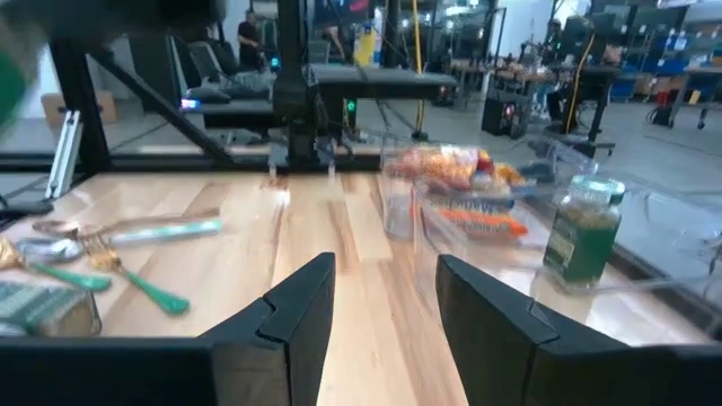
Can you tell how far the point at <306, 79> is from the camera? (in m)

0.599

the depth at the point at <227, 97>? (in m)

0.932

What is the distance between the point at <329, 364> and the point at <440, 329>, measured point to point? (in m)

0.100

